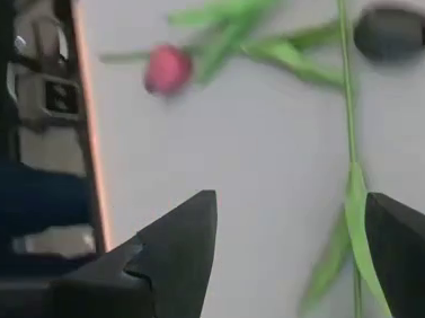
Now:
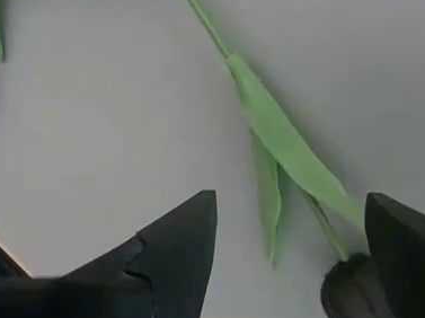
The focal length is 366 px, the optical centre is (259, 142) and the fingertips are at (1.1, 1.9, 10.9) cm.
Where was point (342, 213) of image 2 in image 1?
[374, 295]
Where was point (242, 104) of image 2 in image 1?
[346, 193]
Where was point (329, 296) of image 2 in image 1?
out of view
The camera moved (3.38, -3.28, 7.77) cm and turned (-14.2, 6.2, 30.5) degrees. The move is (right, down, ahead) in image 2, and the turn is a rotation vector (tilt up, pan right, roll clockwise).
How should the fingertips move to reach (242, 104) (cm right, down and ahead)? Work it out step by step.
Match in image 1: (346, 193)
Lens distortion: small
Without the rotation = (346, 193) rotated by (14.2, -6.2, -30.5) degrees = (297, 65)
Shift in x = 297 - 242 = 55 px
Pixels from centre = 297 - 259 = 38 px
Depth = (focal length * move right - pixels from centre * move ahead) / shift = (366 * 3.38 - 38 * 7.77) / 55 = (1237.08 - 295.26) / 55 = 941.82 / 55 = 17.1 cm
Right of the camera = (x - centre x) * depth / focal length = (242 - 259) * 17.1 / 366 = -0.8 cm
Down from the camera = (y - centre y) * depth / focal length = (104 - 142) * 17.1 / 366 = -1.8 cm
From the fingertips = (right, down, depth) - fingertips = (-0.8, -1.8, 17.1) - (1.1, 1.9, 10.9) = (-1.9, -3.7, 6.2) cm
Between the fingers? no
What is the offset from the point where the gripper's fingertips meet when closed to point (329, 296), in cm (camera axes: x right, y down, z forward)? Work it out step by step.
Match in image 1: out of view, so can't triangulate
Depth: about 16.6 cm
Right of the camera = (x - centre x) * depth / focal length = (329 - 259) * 16.6 / 366 = 3.2 cm
Down from the camera = (y - centre y) * depth / focal length = (296 - 142) * 16.6 / 366 = 7.0 cm
From the fingertips = (right, down, depth) - fingertips = (3.2, 7.0, 16.6) - (1.1, 1.9, 10.9) = (2.1, 5.1, 5.7) cm
Between the fingers? no
